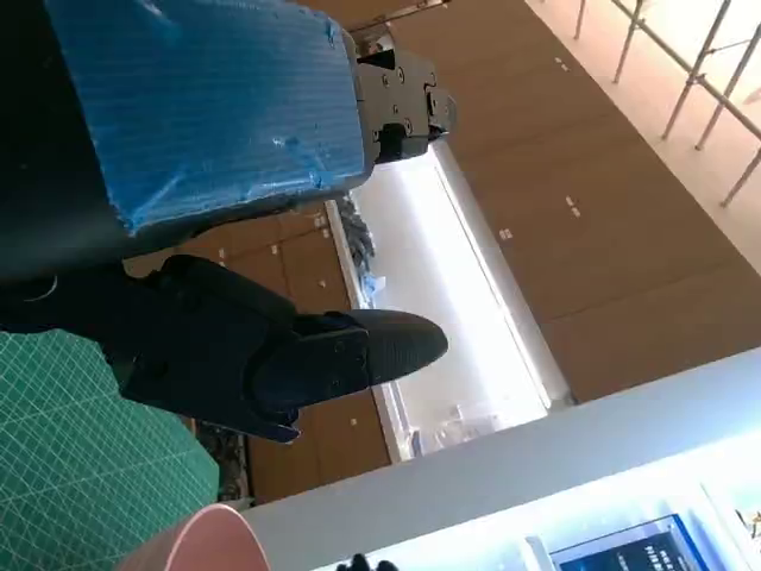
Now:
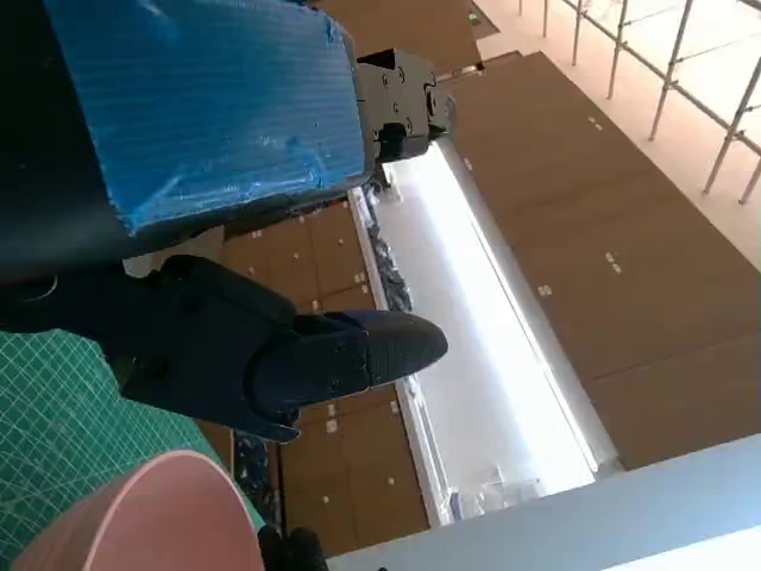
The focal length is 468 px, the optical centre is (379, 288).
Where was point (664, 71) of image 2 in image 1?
[631, 10]
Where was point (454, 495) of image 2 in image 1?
[416, 433]
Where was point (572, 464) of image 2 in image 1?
[527, 400]
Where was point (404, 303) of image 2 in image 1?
[366, 248]
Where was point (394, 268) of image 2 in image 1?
[355, 212]
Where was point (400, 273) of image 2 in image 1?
[361, 217]
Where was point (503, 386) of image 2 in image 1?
[464, 329]
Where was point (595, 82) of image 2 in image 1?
[563, 20]
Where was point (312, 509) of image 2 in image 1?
[276, 451]
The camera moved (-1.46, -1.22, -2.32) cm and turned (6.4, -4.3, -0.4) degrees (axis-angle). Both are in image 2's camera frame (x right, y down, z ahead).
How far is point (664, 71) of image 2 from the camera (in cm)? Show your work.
Same point in image 1: (631, 10)
Lens distortion: small
Without the rotation = (631, 10) rotated by (-6.4, 4.3, 0.4) degrees = (664, 68)
Shift in y = 68 − 71 = -3 px, too small to triangulate
Depth by eye ≈ 319.2 cm
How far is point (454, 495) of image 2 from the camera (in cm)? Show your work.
Same point in image 1: (416, 433)
Lens distortion: small
Without the rotation = (416, 433) rotated by (-6.4, 4.3, 0.4) degrees = (453, 495)
Shift in x = 453 − 454 = -1 px, too small to triangulate
Depth by eye ≈ 201.7 cm
